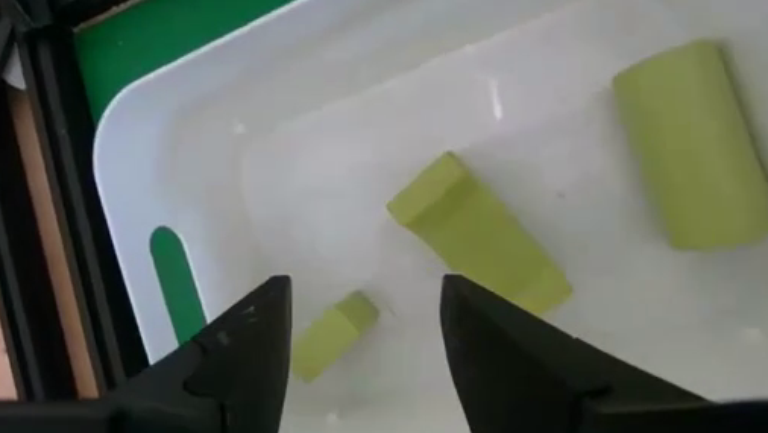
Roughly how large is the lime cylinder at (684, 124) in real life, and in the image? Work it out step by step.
Real span ≈ 6.2 cm
Opposite edges: (659, 53), (728, 246)
Apparent span = √((728 − 659)² + (246 − 53)²) = 205 px
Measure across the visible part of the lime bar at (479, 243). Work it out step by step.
Real span ≈ 6.2 cm
Opposite edges: (416, 177), (544, 311)
Apparent span = √((544 − 416)² + (311 − 177)²) = 185 px
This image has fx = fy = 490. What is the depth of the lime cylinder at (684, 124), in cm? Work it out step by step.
Distance from the camera = focal length × real span ÷ apparent span = 490 × 6.2 ÷ 205 = 14.8 cm
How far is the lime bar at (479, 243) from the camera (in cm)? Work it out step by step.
Distance from the camera = focal length × real span ÷ apparent span = 490 × 6.2 ÷ 185 = 16.4 cm
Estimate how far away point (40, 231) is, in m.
0.270
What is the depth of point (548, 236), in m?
0.185
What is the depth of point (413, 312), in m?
0.204
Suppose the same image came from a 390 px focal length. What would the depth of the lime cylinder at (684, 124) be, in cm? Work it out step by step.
Distance from the camera = focal length × real span ÷ apparent span = 390 × 6.2 ÷ 205 = 11.8 cm
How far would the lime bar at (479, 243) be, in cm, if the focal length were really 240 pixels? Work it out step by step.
Distance from the camera = focal length × real span ÷ apparent span = 240 × 6.2 ÷ 185 = 8.0 cm
